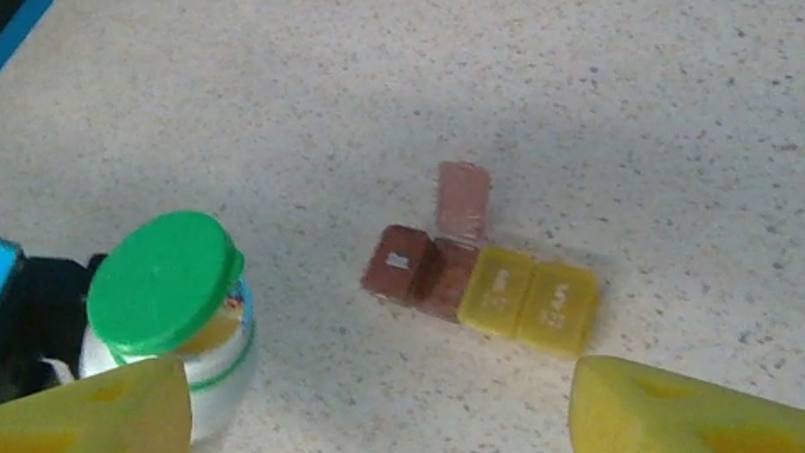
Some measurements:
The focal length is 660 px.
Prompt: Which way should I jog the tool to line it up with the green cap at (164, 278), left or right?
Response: Left

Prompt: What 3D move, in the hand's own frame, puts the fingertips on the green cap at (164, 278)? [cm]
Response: Left by 5.2cm, down by 3.0cm, forward by 6.4cm

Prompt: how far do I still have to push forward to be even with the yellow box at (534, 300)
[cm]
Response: 17.4cm

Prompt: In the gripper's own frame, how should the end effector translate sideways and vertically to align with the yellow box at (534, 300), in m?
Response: Right by 0.074m, down by 0.127m

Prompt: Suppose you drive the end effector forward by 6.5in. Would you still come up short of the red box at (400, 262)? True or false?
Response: True

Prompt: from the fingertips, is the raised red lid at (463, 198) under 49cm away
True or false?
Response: True

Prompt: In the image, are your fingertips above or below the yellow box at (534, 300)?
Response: Below

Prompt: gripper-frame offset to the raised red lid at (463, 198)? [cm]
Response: Right by 4.5cm, down by 10.0cm, forward by 22.0cm

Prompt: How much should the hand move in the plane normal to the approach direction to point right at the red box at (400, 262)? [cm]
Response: Right by 1.4cm, down by 13.5cm

